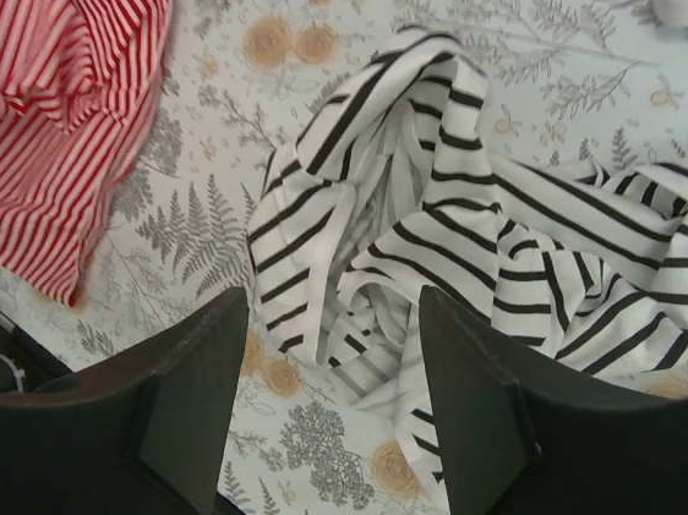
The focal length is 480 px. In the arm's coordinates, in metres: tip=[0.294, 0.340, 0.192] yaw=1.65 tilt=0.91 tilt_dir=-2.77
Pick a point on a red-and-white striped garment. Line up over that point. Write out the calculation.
Red-and-white striped garment: pixel (55, 40)
Going straight down, the gripper lands at: (414, 268)
Offset right in the picture ≈ -0.302 m
Offset up in the picture ≈ 0.177 m
Picture right, in the arm's axes = (cos(yaw), sin(yaw)) = (cos(1.65), sin(1.65)) = (-0.079, 0.997)
Picture up, in the arm's axes = (-sin(yaw), cos(yaw)) = (-0.997, -0.079)
Move = offset right × picture right + offset up × picture up = -0.302 × (-0.079, 0.997) + 0.177 × (-0.997, -0.079) = (-0.153, -0.315) m
Target = tip + move = (0.294, 0.340) + (-0.153, -0.315) = (0.141, 0.025) m
Distance to move = √((-0.153)² + (-0.315)²) = 0.350 m
Lined up already (within 0.02 m)? 0.350 ≥ 0.02, so no
